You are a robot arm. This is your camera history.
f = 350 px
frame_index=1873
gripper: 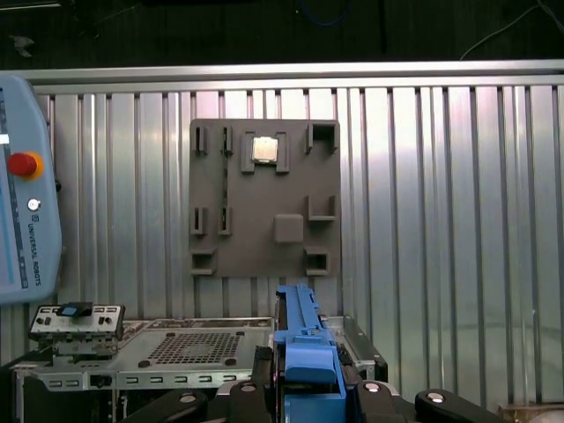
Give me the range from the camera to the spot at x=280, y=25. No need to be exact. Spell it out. One hundred thirty-two centimetres.
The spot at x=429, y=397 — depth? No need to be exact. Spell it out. Ten centimetres.
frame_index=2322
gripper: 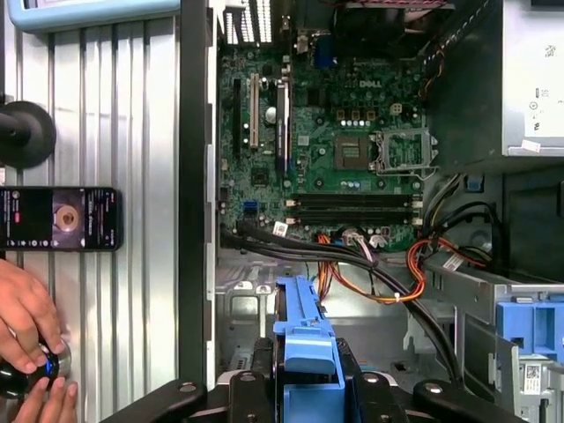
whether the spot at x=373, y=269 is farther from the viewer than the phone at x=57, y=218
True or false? False.
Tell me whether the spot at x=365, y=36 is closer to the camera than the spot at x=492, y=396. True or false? False.
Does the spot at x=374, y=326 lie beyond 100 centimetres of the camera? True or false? False.
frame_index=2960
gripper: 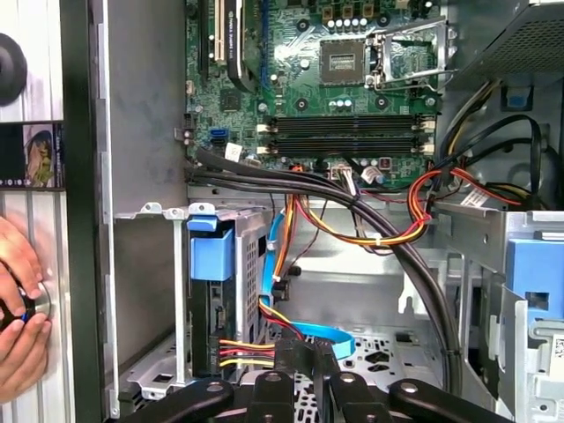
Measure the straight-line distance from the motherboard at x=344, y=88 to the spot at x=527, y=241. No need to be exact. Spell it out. Twenty-two centimetres.
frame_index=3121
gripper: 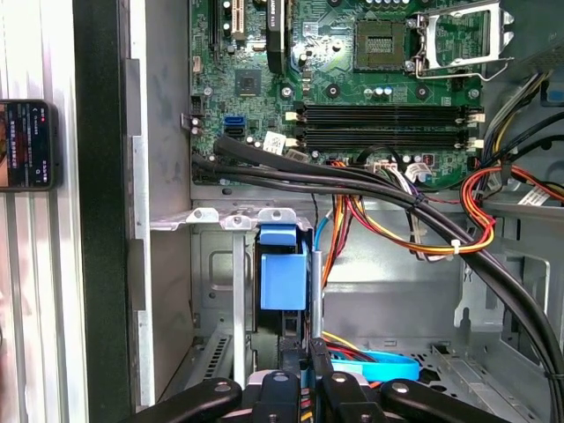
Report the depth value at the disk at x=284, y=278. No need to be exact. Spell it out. Sixteen centimetres.
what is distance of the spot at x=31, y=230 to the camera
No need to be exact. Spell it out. Thirty-three centimetres.
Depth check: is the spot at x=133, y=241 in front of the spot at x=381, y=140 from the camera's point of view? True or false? True.
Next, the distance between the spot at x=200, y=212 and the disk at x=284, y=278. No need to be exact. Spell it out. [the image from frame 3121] Five centimetres.
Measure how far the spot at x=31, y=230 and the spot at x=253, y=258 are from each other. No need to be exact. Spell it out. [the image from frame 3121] Twenty-seven centimetres.
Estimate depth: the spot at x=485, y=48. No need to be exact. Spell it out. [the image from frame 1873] One hundred thirty-four centimetres.
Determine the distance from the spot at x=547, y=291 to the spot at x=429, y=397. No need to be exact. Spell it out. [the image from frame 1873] Fifty-one centimetres.
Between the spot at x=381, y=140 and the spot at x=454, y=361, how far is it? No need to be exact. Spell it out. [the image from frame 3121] Twenty centimetres.
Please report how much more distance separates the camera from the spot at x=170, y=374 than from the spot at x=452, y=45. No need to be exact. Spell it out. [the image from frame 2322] Eight centimetres.
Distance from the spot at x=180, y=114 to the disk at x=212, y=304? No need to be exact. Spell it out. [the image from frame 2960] Twenty-one centimetres.
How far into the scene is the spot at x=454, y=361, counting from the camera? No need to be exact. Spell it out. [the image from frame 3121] Thirty centimetres.
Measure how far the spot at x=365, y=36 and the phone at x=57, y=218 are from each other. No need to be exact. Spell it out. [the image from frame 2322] Forty centimetres.
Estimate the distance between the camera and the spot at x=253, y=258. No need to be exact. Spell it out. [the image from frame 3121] Seventeen centimetres.
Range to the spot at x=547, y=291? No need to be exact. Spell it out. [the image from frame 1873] Forty-nine centimetres.
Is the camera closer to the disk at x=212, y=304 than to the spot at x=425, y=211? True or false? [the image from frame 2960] True.
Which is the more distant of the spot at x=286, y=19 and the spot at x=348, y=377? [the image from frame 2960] The spot at x=286, y=19.
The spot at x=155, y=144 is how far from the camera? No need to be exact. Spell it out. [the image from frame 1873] Forty-eight centimetres.
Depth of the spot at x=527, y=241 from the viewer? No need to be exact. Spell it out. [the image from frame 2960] Seventeen centimetres.
